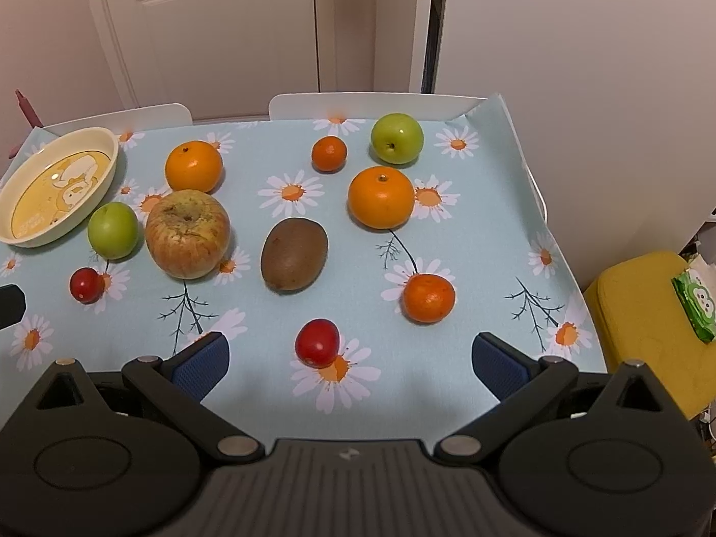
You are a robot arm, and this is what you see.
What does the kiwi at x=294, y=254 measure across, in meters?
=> 0.049 m.
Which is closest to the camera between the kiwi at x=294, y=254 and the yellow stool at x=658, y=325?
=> The kiwi.
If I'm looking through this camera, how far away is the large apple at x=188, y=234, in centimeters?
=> 26.7 cm.
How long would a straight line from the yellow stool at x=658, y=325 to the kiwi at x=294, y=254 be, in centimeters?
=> 81.5 cm.
